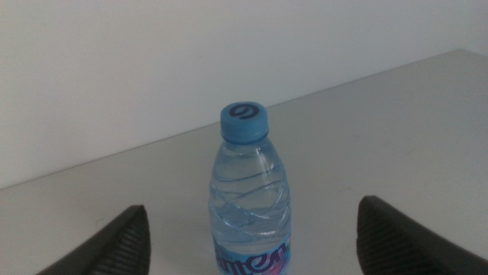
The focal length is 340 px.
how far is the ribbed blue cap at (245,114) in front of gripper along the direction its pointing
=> 11.6 centimeters
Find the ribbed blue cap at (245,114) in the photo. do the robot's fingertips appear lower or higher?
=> Lower
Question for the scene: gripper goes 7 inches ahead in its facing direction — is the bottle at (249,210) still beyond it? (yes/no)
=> No
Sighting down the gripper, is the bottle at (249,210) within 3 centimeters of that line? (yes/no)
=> No
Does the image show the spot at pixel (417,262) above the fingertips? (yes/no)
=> No
